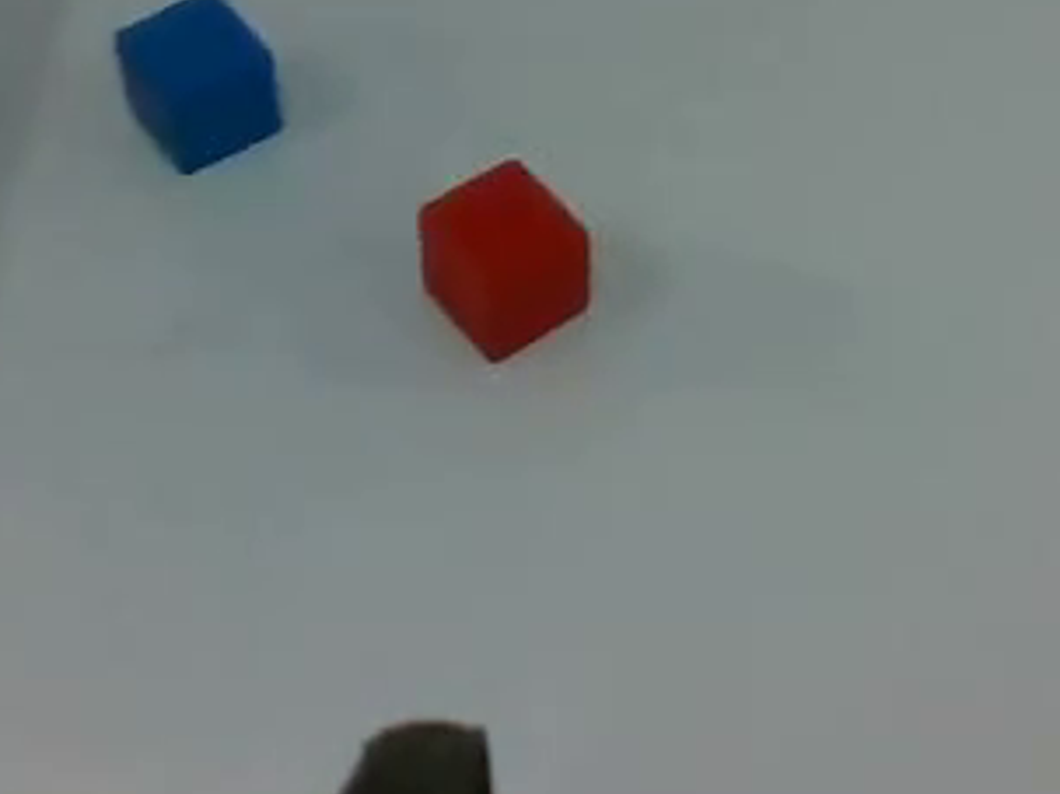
Give me the width of the small blue block @ (x=190, y=57), please.
0.036m.
What depth does the camera see the small blue block @ (x=190, y=57) at?
0.518m.
